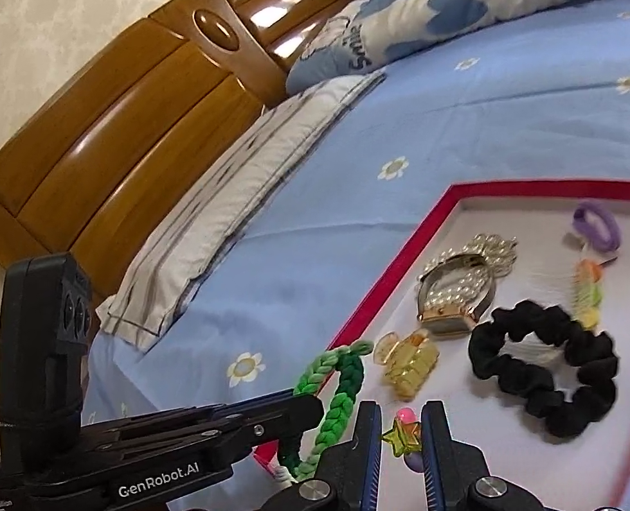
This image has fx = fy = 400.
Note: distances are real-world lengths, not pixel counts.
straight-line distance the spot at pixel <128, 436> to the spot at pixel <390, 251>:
27.5 centimetres
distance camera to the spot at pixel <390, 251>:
36.8 centimetres
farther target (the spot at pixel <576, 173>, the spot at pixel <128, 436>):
The spot at pixel <576, 173>
